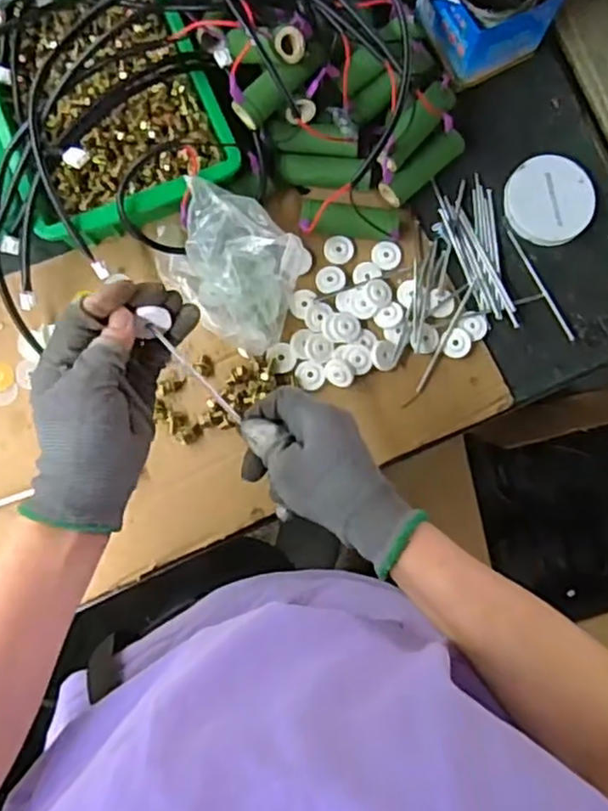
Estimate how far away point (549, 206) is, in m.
0.644
